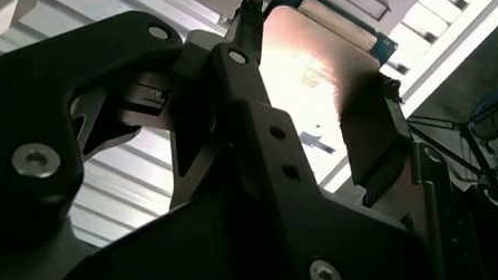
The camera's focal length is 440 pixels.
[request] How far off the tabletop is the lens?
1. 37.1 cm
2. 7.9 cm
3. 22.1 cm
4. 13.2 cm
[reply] 1
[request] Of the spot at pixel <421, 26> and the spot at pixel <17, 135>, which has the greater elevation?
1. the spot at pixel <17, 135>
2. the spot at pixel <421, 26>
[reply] 1
